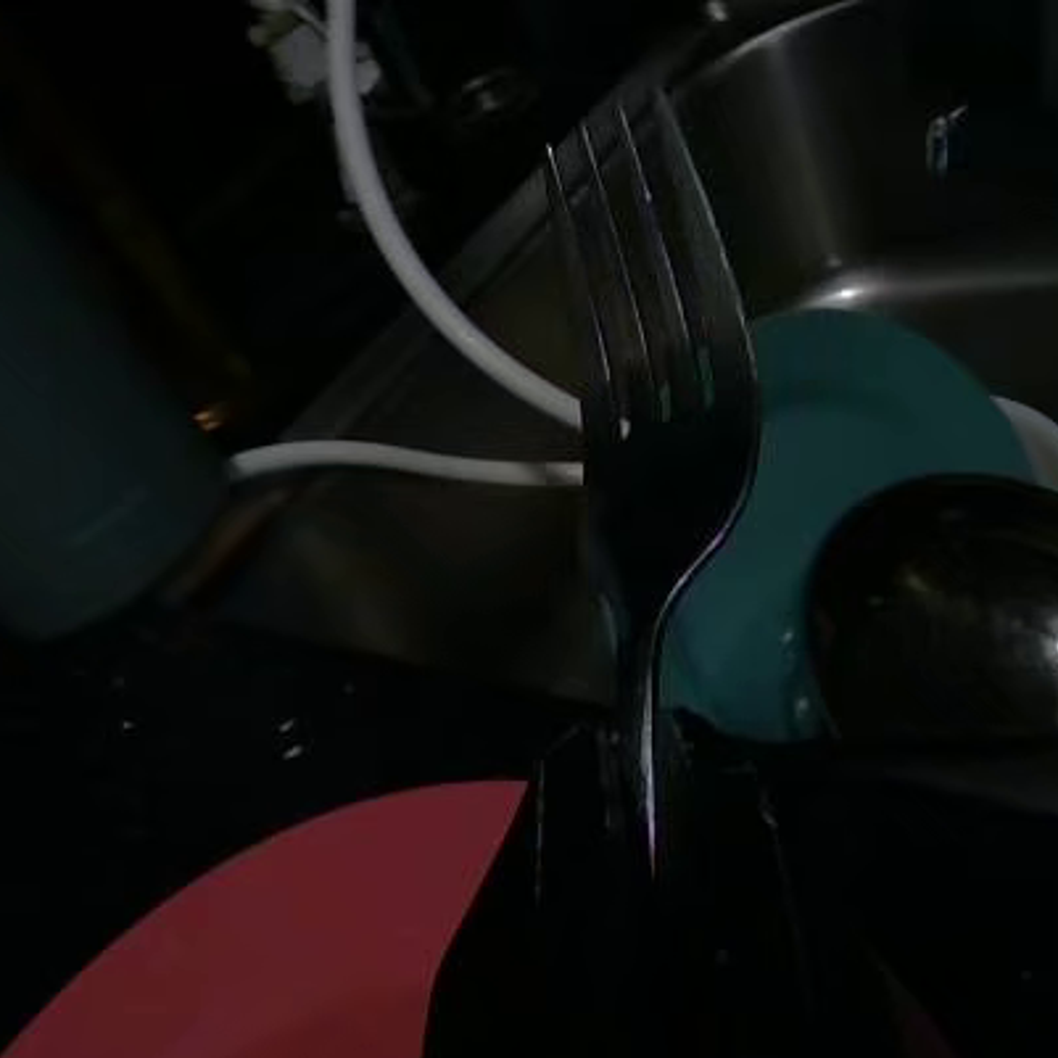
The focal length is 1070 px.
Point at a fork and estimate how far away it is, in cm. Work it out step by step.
Pixel: (655, 296)
Opposite edges: (587, 491), (749, 470)
Span in pixels = sqrt((749 - 587)^2 + (491 - 470)^2) = 163 px
Real span ≈ 1.9 cm
Depth = focal length * real span / span in pixels = 1070 * 1.9 / 163 = 12.5 cm
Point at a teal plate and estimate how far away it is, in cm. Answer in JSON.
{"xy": [871, 410], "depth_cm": 38.9}
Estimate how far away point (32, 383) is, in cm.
36.2
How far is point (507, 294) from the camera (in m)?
0.494
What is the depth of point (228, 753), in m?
0.317
